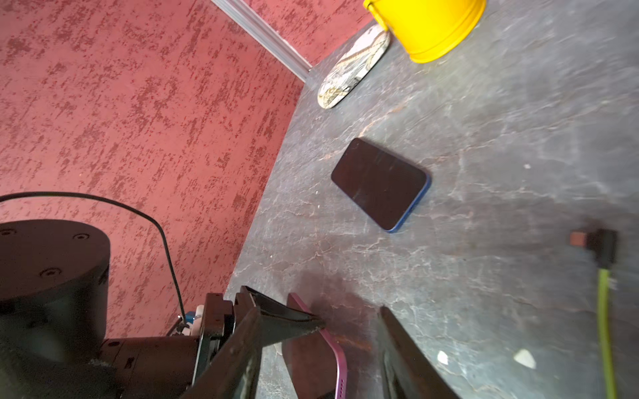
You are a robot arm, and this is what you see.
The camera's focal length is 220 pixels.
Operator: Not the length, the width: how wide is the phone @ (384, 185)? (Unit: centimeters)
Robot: ~6.9cm
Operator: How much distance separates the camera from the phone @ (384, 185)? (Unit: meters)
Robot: ~0.258m
